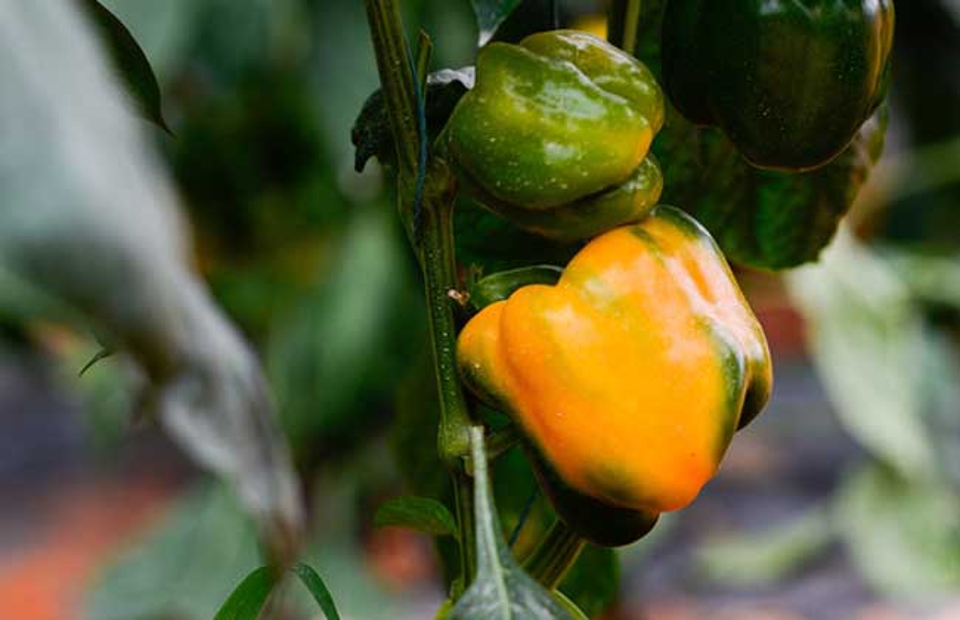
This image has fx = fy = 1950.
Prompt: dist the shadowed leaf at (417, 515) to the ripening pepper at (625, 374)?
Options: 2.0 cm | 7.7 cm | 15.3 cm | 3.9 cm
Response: 7.7 cm

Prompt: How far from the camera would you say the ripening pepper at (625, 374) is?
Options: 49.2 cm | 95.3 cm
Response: 49.2 cm

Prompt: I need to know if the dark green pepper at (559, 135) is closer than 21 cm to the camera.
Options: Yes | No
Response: No

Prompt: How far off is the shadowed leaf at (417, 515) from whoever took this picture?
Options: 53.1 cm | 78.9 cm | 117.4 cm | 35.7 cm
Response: 53.1 cm

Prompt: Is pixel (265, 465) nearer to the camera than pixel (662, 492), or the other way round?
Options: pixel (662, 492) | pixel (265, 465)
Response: pixel (265, 465)

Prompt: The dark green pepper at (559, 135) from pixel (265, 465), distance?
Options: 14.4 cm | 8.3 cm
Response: 14.4 cm

